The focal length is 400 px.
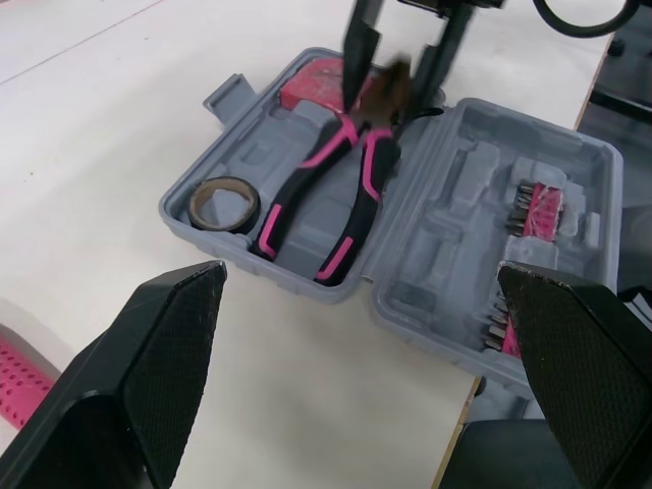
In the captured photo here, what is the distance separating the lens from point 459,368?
7.80 inches

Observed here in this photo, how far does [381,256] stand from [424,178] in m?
0.07

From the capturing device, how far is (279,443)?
17.8 cm

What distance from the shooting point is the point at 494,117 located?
11.55 inches

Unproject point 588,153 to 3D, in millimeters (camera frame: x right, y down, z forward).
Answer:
(188, -64, 284)

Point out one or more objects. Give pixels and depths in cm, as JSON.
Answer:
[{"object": "tape roll", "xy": [225, 221], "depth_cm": 23.3}]

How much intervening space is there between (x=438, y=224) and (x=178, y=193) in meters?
0.16

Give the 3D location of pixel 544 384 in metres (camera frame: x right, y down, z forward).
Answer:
(0.045, 0.029, 0.081)

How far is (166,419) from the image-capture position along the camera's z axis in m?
0.07

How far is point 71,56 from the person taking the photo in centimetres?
33.4

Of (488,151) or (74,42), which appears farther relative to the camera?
(74,42)

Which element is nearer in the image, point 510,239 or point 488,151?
point 510,239

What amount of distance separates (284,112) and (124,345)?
0.26 metres

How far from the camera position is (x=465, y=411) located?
0.19 m

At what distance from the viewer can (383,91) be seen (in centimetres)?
24.1

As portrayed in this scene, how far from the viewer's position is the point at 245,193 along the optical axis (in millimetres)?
242

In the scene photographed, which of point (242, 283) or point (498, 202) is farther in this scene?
point (498, 202)

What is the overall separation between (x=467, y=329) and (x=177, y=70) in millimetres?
295
